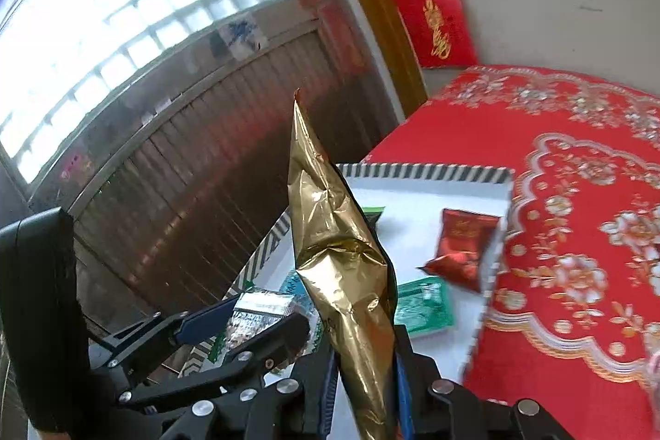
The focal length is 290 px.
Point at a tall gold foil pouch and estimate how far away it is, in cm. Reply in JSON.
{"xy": [348, 296], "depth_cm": 10.2}
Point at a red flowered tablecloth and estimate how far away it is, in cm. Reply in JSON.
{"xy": [598, 167], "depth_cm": 22.6}
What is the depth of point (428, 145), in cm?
35.1
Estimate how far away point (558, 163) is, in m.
0.251
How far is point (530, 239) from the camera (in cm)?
21.4
